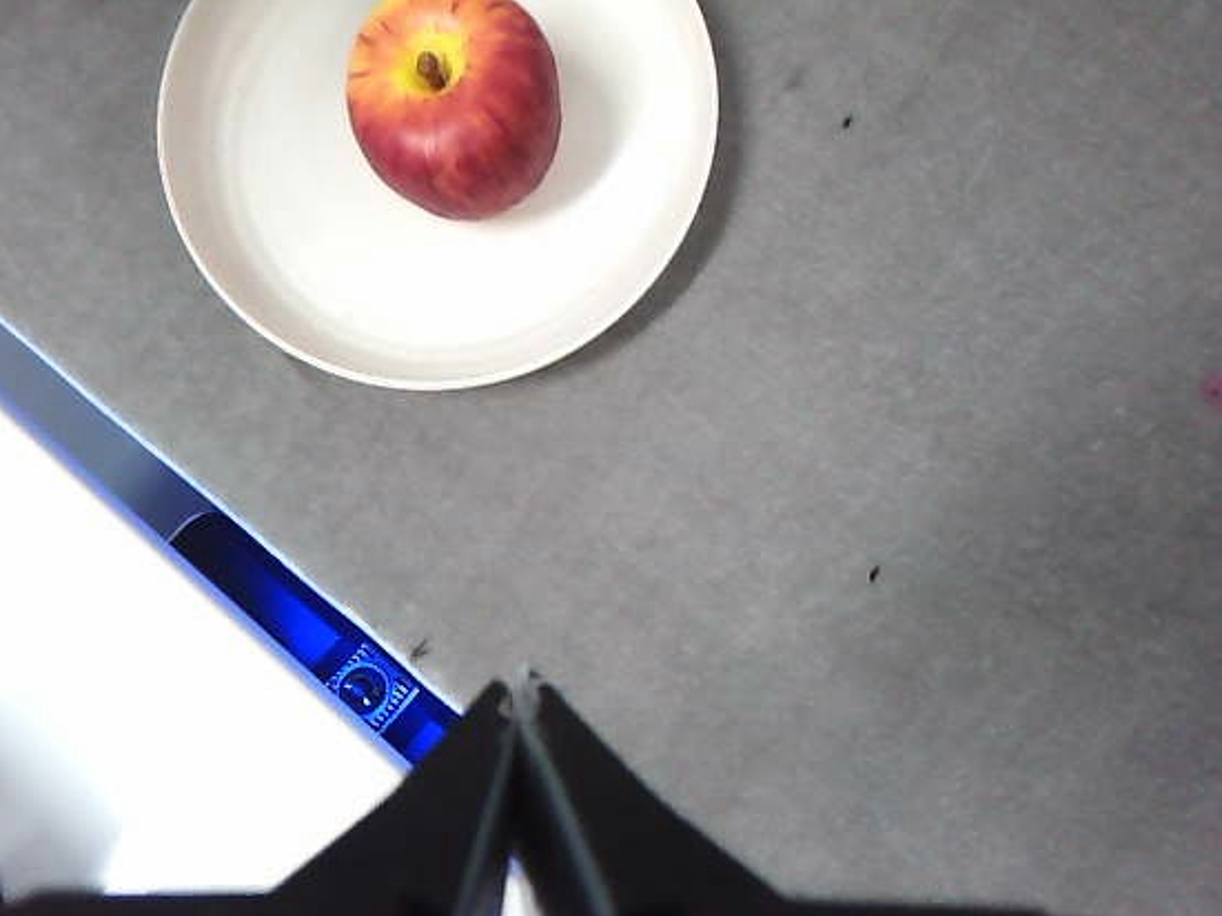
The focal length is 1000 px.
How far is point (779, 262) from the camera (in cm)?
36.5
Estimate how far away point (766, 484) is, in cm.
35.7
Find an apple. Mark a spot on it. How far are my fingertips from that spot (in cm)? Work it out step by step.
Where the fingertips would meet: pixel (529, 702), depth ~ 13.4 cm
Apple: pixel (451, 85), depth ~ 31.3 cm
Forward = object depth - fingertip depth = 31.3 - 13.4 = 17.9 cm
Right of the fingertips ~ -2.5 cm
Down from the fingertips ~ -15.8 cm
Distance = sqrt(forward**2 + right**2 + down**2) = sqrt(17.9**2 + (-2.5)**2 + (-15.8)**2) = 24.0 cm
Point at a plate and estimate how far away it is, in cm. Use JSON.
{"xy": [382, 291], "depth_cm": 37.2}
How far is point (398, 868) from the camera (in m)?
0.083
